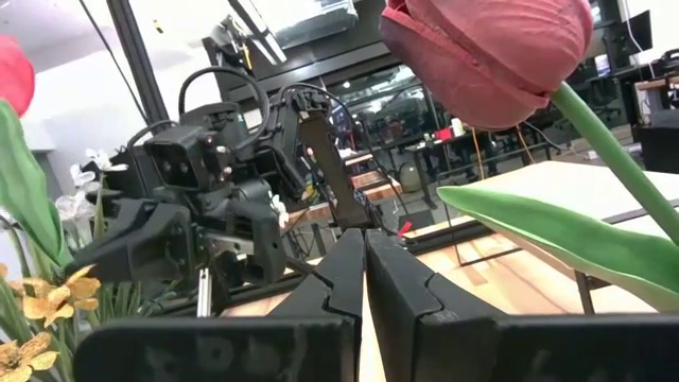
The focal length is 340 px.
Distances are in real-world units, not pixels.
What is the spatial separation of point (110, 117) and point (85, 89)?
0.37 meters

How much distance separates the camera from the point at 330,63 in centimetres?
445.6

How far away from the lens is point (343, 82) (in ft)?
14.64

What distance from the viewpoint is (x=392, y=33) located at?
0.08 m

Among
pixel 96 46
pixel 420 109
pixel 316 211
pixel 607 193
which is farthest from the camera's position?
pixel 420 109

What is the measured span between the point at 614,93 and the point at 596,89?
0.21 meters

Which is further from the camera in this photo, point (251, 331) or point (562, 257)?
point (562, 257)

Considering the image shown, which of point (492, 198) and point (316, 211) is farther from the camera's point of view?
point (316, 211)

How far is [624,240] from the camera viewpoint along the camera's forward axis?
0.09 m

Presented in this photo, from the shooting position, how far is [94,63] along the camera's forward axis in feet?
11.48

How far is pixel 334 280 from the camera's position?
71mm

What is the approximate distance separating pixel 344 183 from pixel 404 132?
386.2 cm

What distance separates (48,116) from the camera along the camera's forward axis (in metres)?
3.54

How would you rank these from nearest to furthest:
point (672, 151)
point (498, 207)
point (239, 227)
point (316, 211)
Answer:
point (498, 207) < point (239, 227) < point (316, 211) < point (672, 151)

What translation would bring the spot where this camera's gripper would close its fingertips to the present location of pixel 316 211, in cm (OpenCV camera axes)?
(-10.9, 9.4, 152.1)

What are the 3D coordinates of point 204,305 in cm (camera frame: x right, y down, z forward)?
(-28.4, 25.0, 73.0)

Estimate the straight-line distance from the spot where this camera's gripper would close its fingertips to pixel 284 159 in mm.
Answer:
318

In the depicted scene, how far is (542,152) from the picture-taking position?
155.94 inches

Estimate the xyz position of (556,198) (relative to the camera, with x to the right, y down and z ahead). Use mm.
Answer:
(266, 14, 414)

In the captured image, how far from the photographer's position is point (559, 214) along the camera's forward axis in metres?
0.10

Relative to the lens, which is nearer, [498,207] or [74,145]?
[498,207]

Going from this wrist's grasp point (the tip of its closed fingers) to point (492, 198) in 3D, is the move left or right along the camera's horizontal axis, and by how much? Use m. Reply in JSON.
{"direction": "right", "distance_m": 0.037}

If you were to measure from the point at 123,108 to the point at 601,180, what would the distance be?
413.1 cm

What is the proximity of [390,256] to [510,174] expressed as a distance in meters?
0.59

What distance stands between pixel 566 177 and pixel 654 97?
363.0cm

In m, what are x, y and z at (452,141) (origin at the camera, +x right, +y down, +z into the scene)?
(1.256, -0.503, 3.760)

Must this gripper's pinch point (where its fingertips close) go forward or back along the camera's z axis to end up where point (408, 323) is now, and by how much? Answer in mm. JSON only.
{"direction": "back", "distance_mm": 47}
